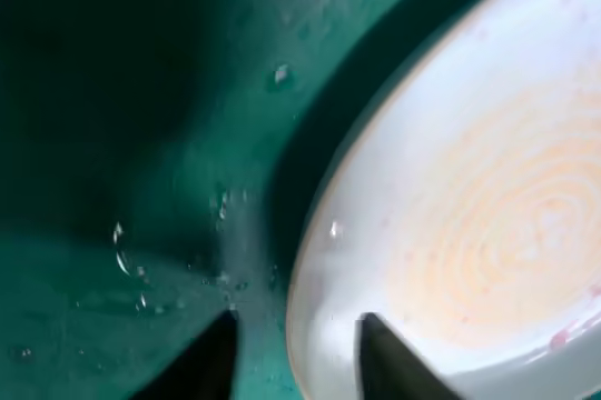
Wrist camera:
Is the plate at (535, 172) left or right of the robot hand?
Right.

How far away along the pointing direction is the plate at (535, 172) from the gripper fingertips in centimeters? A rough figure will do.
3 cm.

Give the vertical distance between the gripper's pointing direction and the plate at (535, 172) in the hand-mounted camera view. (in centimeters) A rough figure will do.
Up by 3 cm.

